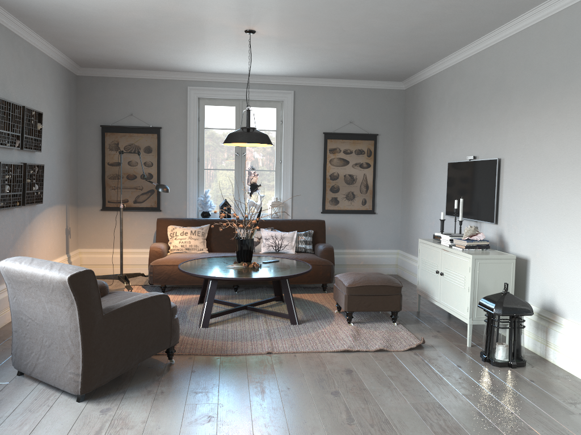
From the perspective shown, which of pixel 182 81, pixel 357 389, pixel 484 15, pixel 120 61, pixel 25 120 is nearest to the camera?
pixel 357 389

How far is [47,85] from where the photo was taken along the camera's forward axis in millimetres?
5561

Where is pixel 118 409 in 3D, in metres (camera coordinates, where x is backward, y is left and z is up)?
(-2.88, 0.99, -1.12)

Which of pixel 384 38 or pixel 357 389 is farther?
pixel 384 38

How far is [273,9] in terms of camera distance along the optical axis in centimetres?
416

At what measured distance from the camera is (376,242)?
725 centimetres

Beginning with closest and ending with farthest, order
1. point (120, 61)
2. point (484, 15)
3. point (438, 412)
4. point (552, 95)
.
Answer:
point (438, 412) < point (552, 95) < point (484, 15) < point (120, 61)

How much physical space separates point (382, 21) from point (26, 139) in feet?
11.6

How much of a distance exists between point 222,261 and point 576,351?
3169 millimetres

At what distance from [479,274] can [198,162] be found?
4171 millimetres

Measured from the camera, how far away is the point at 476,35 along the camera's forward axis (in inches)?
188

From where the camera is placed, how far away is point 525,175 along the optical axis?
4.23 meters

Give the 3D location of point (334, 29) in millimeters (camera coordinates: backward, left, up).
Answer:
(-4674, -408, 1717)

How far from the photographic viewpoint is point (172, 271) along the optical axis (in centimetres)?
560

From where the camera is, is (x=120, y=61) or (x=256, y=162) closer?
(x=120, y=61)

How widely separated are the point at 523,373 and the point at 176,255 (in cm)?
376

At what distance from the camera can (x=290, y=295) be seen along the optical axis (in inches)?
182

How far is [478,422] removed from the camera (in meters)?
2.82

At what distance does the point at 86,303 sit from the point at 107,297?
0.83m

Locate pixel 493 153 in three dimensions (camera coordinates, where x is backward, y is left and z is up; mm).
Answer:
(-4745, -1913, 576)

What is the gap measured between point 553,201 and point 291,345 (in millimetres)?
2319

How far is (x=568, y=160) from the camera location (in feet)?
12.1

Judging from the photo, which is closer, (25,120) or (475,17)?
(475,17)
